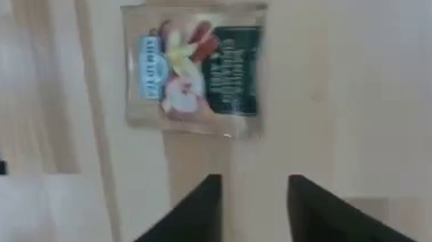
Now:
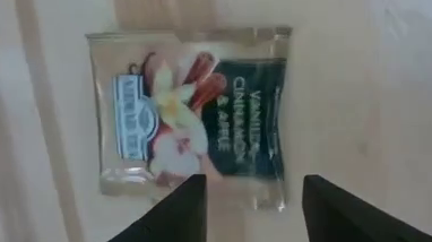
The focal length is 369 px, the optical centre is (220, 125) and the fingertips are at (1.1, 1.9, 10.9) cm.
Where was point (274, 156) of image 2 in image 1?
[252, 99]
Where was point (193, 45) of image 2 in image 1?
[197, 15]
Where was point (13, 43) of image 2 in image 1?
[68, 13]
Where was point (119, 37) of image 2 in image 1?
[144, 9]
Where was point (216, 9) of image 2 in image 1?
out of view
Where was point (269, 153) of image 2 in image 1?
[249, 96]
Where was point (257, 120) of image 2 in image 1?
[240, 71]
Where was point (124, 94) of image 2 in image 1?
[146, 50]
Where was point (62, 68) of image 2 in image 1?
[102, 31]
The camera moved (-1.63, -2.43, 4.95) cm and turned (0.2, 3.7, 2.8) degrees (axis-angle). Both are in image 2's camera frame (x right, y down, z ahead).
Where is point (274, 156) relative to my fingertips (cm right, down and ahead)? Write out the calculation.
In image 1: (252, 99)
Lens distortion: small
Without the rotation = (252, 99) rotated by (-0.2, -3.7, -2.8) degrees = (227, 99)
Shift in y = 99 - 156 = -57 px
Pixels from centre = 99 - 125 = -26 px
Depth = (focal length × move down - pixels from centre × move ahead) / shift = (369 × (-2.43) - (-26) × 4.95) / (-57) = (-896.67 - (-128.7)) / (-57) = -767.97 / (-57) = 13.5 cm
Right of the camera = (x - centre x) × depth / focal length = (274 - 220) × 13.5 / 369 = 2.0 cm
Down from the camera = (y - centre y) × depth / focal length = (156 - 125) × 13.5 / 369 = 1.1 cm
Offset = (right, down, depth) - fingertips = (2.0, 1.1, 13.5) - (1.1, 1.9, 10.9) = (0.9, -0.8, 2.6) cm
Is that point where the fingertips would close? no
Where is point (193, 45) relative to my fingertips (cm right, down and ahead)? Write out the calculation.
In image 1: (197, 15)
Lens distortion: small
Without the rotation = (197, 15) rotated by (-0.2, -3.7, -2.8) degrees = (168, 18)
Shift in y = 18 - 45 = -27 px
Pixels from centre = 18 - 125 = -107 px
Depth = (focal length × move down - pixels from centre × move ahead) / shift = (369 × (-2.43) - (-107) × 4.95) / (-27) = (-896.67 - (-529.65)) / (-27) = -367.02 / (-27) = 13.6 cm
Right of the camera = (x - centre x) × depth / focal length = (193 - 220) × 13.6 / 369 = -1.0 cm
Down from the camera = (y - centre y) × depth / focal length = (45 - 125) × 13.6 / 369 = -2.9 cm
Offset = (right, down, depth) - fingertips = (-1.0, -2.9, 13.6) - (1.1, 1.9, 10.9) = (-2.1, -4.8, 2.7) cm
Is that point where the fingertips would close? no
